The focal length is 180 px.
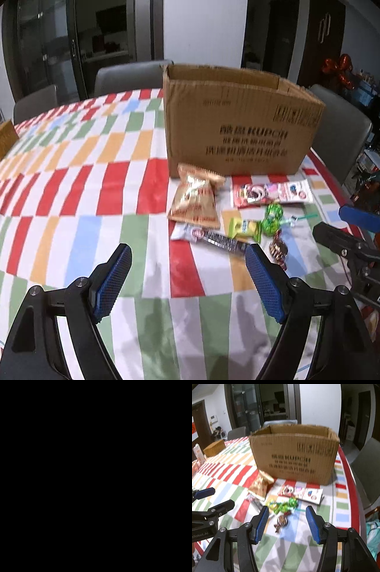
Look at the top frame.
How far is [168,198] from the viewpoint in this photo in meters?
0.25

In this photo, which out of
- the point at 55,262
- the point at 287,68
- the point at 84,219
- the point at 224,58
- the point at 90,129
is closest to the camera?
the point at 55,262

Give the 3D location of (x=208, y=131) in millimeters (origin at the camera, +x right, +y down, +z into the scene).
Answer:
(23, -73, 217)

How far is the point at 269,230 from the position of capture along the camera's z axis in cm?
20.4

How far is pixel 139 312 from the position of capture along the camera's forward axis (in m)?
0.15

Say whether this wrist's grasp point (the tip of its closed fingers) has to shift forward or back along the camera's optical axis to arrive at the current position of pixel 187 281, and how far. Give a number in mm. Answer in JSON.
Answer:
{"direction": "forward", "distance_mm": 50}

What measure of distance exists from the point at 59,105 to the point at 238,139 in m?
0.82

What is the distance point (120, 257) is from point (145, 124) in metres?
0.37

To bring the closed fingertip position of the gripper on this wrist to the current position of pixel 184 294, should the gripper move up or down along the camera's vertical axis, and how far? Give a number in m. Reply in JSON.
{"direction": "down", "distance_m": 0.070}

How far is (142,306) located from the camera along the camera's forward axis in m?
0.16

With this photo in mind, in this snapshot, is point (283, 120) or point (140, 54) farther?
point (140, 54)

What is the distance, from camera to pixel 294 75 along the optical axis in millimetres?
1809

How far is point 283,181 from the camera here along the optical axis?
28.7cm

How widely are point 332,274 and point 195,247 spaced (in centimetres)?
20.4

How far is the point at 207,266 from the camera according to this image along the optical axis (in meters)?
0.19

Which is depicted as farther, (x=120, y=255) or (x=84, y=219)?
(x=84, y=219)

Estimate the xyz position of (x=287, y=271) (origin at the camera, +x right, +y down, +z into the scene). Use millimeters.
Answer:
(123, 100, 183)

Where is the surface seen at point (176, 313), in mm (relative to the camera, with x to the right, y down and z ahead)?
(-14, 127, 154)

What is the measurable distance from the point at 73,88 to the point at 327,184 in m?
1.89

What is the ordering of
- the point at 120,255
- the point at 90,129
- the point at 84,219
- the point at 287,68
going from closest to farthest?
the point at 120,255 → the point at 84,219 → the point at 90,129 → the point at 287,68

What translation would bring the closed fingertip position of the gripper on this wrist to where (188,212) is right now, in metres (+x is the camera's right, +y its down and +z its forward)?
(0.000, -0.014, 0.090)

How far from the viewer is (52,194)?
252 millimetres

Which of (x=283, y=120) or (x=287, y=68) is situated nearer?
(x=283, y=120)

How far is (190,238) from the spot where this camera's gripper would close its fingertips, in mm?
75

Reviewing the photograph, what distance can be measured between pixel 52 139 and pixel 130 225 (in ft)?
1.31

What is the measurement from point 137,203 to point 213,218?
4.26 inches

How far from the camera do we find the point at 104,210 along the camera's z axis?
23.5cm
